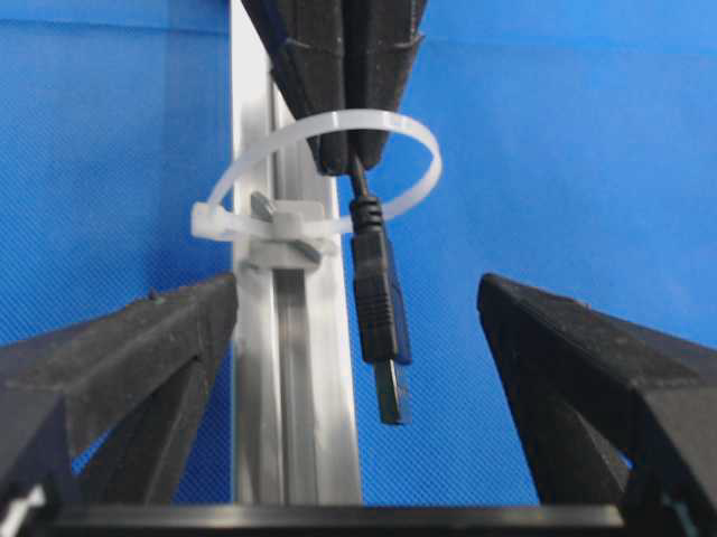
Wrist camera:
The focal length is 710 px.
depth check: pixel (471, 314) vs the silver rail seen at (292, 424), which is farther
pixel (471, 314)
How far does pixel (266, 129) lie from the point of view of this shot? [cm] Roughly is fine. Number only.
21
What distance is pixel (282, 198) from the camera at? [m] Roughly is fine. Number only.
0.20
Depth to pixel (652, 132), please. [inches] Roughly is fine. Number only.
11
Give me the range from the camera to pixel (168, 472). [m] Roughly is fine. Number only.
0.12
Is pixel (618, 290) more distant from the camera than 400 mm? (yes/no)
no
